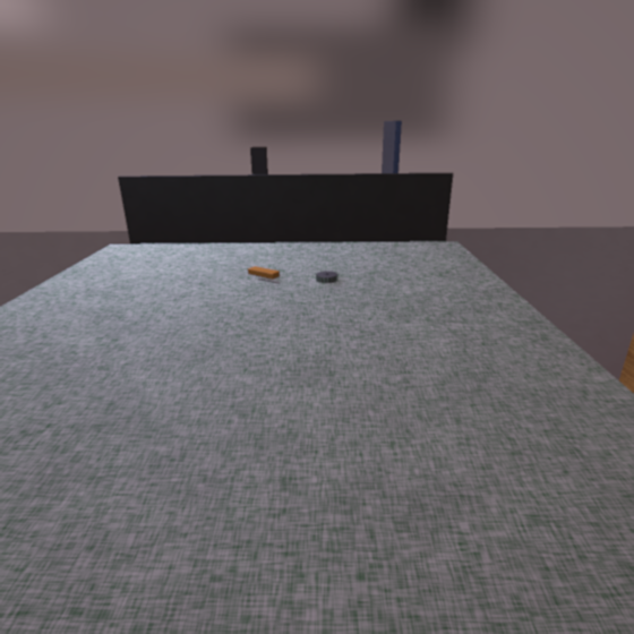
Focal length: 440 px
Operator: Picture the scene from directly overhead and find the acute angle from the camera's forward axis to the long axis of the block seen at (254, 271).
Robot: 56 deg
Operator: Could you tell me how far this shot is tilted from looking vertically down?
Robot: 66 deg
